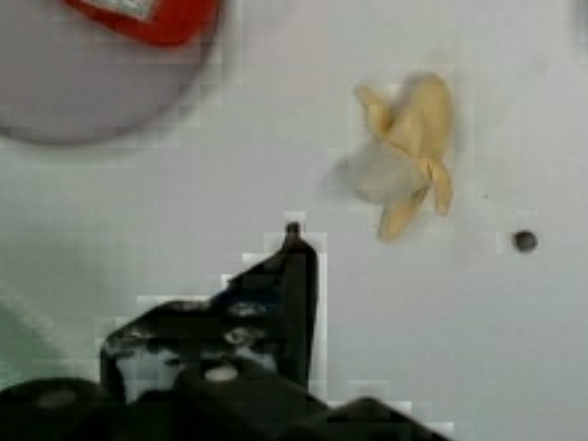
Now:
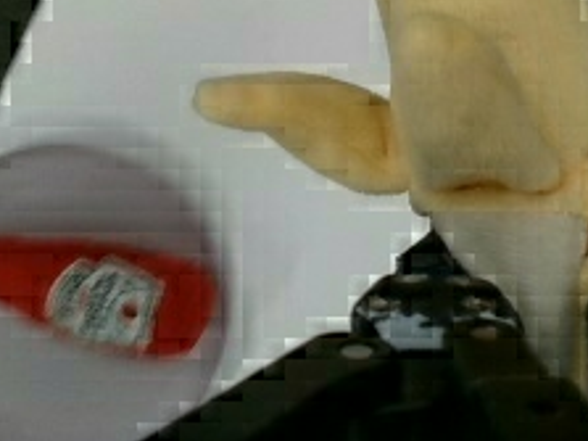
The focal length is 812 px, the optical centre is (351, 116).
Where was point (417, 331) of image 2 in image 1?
on the gripper
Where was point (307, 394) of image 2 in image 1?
on the gripper
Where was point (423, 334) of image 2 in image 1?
on the gripper
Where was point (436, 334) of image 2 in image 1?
on the gripper
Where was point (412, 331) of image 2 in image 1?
on the gripper
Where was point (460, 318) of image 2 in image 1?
on the gripper
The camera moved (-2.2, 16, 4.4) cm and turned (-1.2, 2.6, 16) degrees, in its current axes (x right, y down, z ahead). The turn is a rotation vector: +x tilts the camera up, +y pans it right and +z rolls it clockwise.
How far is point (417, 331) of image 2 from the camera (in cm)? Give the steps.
In image 1: it moves with the camera, so can't triangulate
Depth by eye ~ 11.4 cm
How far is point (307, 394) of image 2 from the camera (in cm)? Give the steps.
In image 1: it moves with the camera, so can't triangulate
Depth by eye ~ 9.6 cm
